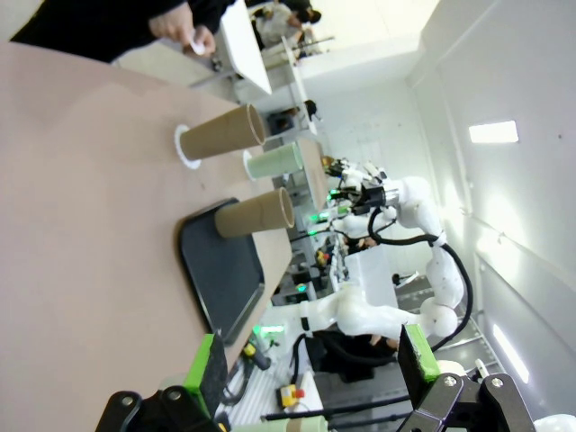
Question: More than 4 m between the camera and the spot at pixel (x=320, y=246)? Format: JSON
Answer: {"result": false}

Question: What's the camera depth reading for the spot at pixel (x=46, y=285)? In m, please. No need to be exact. Format: JSON
Answer: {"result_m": 0.3}

Question: How far into the scene is the spot at pixel (x=410, y=166), counting from the camera? In m, please. No need to be exact. Format: JSON
Answer: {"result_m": 5.1}

Question: Is the spot at pixel (x=540, y=373) at less than 1 m from the camera? Format: JSON
Answer: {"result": false}

Question: Range to the spot at pixel (x=126, y=110)? In m, please. No need to be exact. Format: JSON
Answer: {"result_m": 0.5}

Question: Which has the lower depth value, the spot at pixel (x=319, y=193) or the spot at pixel (x=161, y=243)? Format: JSON
Answer: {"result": "spot at pixel (x=161, y=243)"}

Question: Could you work out the distance between the spot at pixel (x=540, y=373) and the spot at pixel (x=320, y=246)? In m, please. No need to be exact. Format: JSON
Answer: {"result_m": 2.6}

